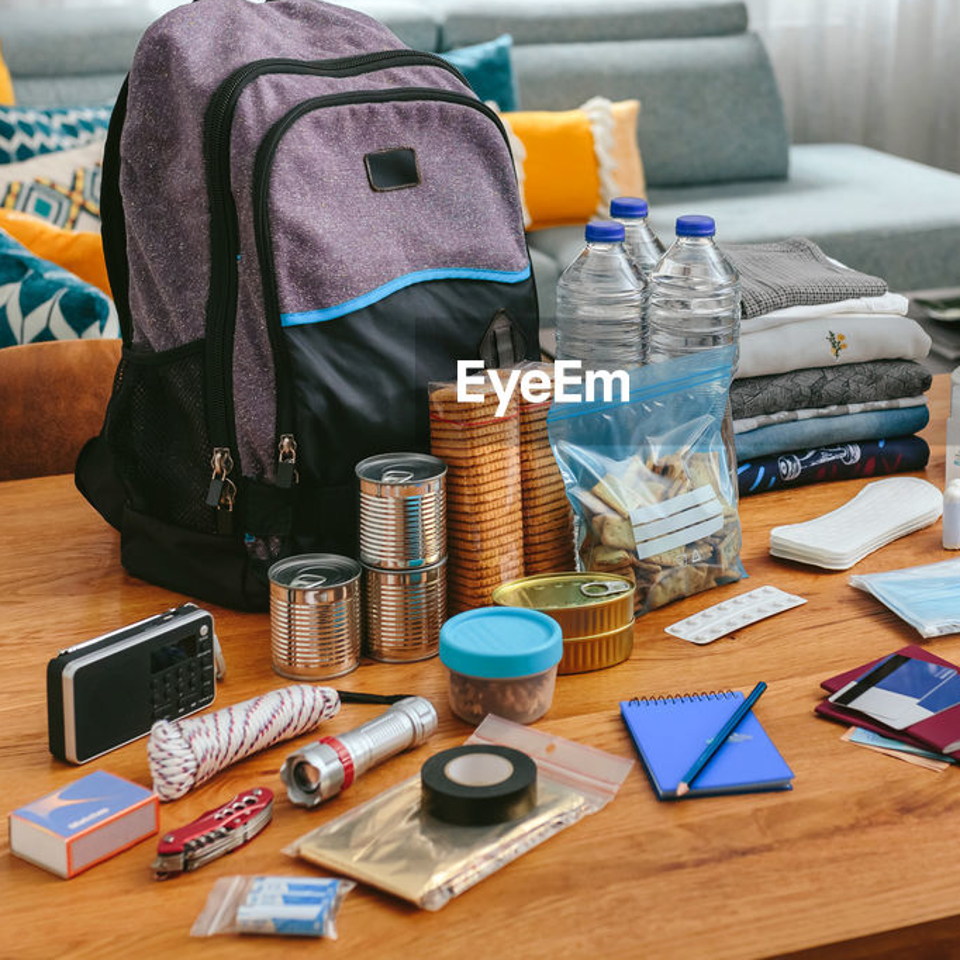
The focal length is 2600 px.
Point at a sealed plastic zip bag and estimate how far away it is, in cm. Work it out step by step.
Position in the image: (466, 812)
Opposite edges: (286, 852), (625, 759)
Span in pixels = √((625 - 286)² + (852 - 759)²) = 352 px
Real span ≈ 23.3 cm
Distance from the camera = focal length · real span / span in pixels = 2600 · 23.3 / 352 = 172.1 cm
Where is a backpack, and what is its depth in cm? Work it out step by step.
Position in the image: (286, 278)
Opposite edges: (204, 597), (356, 13)
Span in pixels = √((356 - 204)² + (597 - 13)²) = 603 px
Real span ≈ 46.6 cm
Distance from the camera = focal length · real span / span in pixels = 2600 · 46.6 / 603 = 200.9 cm
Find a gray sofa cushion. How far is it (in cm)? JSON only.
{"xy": [864, 220], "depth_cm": 460.3}
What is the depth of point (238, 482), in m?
2.001
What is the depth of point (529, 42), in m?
4.872
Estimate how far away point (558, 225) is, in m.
4.566
